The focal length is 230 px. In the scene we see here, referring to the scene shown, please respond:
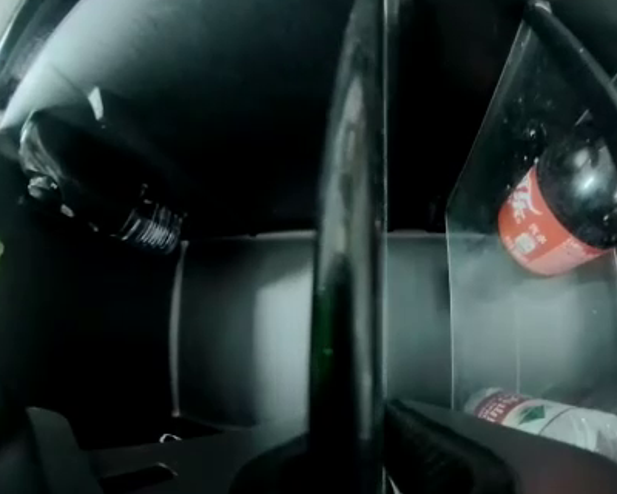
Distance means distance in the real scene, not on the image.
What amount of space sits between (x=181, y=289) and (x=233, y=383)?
178 mm

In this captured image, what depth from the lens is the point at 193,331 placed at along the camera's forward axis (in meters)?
0.356

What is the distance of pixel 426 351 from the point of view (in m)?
0.226

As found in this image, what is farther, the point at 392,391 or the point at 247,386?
the point at 247,386

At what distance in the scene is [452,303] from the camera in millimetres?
228

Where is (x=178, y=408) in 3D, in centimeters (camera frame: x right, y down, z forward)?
(-23.2, 24.9, 32.7)

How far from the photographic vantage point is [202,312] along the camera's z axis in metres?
0.359

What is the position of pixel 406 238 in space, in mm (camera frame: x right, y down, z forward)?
(124, -13, 283)

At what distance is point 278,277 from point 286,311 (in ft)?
0.162

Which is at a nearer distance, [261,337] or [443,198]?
[443,198]

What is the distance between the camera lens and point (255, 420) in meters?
0.279

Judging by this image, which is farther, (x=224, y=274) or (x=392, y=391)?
(x=224, y=274)

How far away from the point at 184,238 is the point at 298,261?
206 mm

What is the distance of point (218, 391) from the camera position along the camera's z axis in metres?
0.311

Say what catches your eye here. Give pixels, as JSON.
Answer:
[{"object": "shelf", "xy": [350, 198]}]

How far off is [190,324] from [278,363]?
0.543ft

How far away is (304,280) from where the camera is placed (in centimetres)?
32.0

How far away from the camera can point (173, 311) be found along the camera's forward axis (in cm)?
37.6
